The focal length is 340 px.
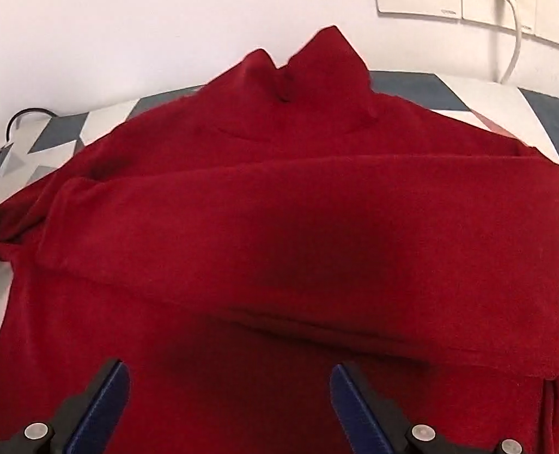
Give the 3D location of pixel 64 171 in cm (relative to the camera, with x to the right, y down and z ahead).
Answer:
(-19.0, -5.6, 25.4)

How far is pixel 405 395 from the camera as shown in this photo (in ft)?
0.405

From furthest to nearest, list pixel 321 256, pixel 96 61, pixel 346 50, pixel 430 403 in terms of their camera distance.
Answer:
1. pixel 96 61
2. pixel 346 50
3. pixel 321 256
4. pixel 430 403

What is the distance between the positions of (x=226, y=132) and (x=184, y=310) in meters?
0.139

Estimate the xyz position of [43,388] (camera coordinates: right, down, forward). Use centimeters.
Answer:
(-14.1, 9.7, 14.9)

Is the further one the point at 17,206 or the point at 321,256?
the point at 17,206

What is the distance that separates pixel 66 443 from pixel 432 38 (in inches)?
14.16

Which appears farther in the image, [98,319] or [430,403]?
[98,319]

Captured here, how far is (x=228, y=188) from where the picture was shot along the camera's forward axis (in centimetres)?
20.2

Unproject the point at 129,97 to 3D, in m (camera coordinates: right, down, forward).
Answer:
(-0.181, -0.168, 0.369)

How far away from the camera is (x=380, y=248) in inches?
6.37

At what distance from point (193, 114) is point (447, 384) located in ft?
0.824

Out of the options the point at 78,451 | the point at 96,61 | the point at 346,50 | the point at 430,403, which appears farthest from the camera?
the point at 96,61

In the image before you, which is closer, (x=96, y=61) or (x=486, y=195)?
(x=486, y=195)

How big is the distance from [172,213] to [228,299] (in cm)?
7.1

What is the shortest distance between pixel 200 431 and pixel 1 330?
182 millimetres

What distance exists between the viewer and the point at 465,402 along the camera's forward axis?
0.115m

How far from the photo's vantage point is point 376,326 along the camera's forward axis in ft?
0.461

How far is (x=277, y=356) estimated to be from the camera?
0.479 feet

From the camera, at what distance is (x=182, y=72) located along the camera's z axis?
33.7cm

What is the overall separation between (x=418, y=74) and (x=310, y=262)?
9.02 inches

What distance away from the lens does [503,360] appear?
0.118 m

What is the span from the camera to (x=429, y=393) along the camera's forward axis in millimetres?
121
